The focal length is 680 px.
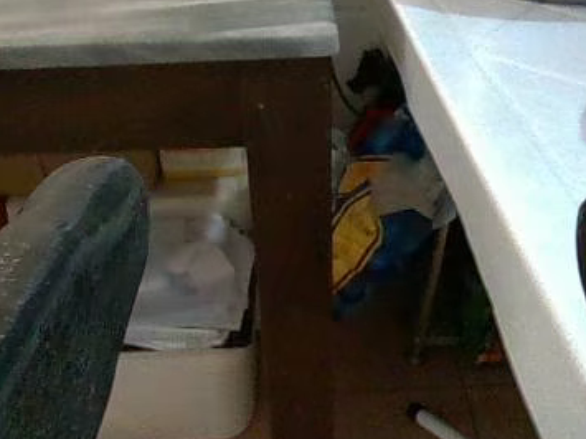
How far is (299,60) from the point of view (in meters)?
0.417

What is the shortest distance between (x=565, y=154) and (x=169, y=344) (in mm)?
702

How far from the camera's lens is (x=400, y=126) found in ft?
2.963

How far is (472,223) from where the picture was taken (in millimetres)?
270

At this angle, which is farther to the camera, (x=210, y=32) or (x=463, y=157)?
(x=210, y=32)

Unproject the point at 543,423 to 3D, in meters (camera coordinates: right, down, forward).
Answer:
(0.072, 0.059, 0.195)

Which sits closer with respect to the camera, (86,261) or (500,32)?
(86,261)

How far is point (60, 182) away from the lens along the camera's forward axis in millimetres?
88

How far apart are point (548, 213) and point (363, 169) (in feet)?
2.043

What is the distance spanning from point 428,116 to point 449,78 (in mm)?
23

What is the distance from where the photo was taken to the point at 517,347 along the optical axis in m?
0.217

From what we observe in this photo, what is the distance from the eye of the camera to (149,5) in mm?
450

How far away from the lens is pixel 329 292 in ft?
1.843

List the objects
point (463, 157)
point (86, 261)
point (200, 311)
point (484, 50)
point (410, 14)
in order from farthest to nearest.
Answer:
point (200, 311), point (410, 14), point (484, 50), point (463, 157), point (86, 261)

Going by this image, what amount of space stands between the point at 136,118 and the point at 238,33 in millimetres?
97

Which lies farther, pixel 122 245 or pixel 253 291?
pixel 253 291

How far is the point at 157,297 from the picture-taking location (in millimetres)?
898

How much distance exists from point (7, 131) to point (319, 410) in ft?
1.264

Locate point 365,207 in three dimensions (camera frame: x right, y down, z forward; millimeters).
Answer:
(90, -17, 823)

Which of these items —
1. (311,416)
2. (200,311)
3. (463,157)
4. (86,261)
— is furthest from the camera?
(200,311)

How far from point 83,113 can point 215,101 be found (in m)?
0.089

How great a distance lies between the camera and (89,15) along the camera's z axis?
43.7 centimetres

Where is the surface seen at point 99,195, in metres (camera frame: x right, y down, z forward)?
(-0.024, -0.003, 0.085)
